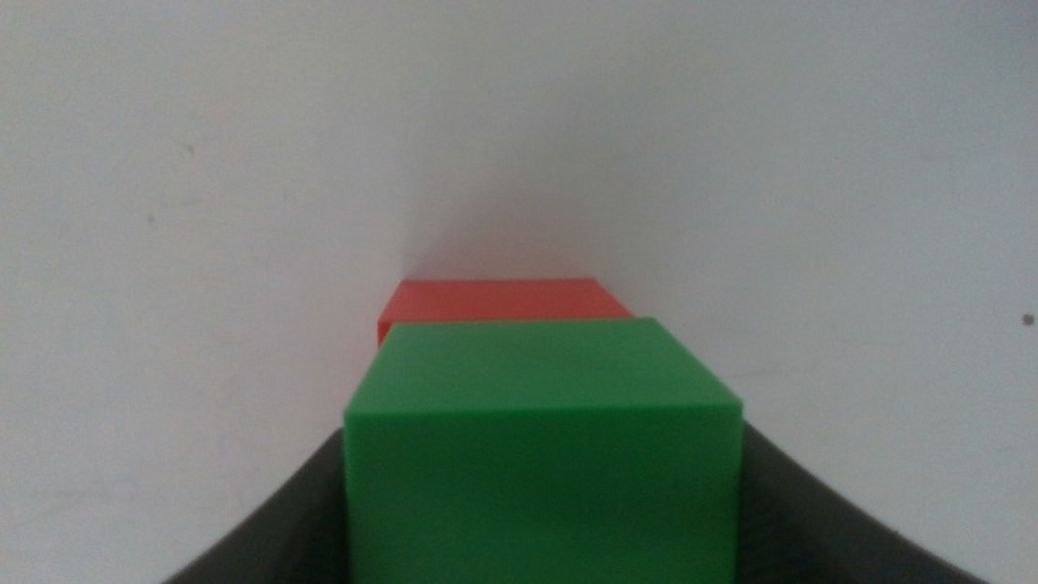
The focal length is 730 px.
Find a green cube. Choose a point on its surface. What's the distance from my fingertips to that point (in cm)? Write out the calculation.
Where the fingertips would meet: pixel (543, 483), depth ≈ 11.9 cm
Green cube: pixel (545, 430), depth ≈ 8.8 cm
Forward = object depth − fingertip depth = 8.8 − 11.9 = -3.1 cm
Right of the fingertips ≈ -0.1 cm
Down from the fingertips ≈ -1.5 cm
Distance = √(forward² + right² + down²) = √((-3.1)² + (-0.1)² + (-1.5)²) = 3.4 cm
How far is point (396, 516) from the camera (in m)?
0.088
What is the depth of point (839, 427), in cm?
19.9
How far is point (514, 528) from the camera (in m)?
0.089
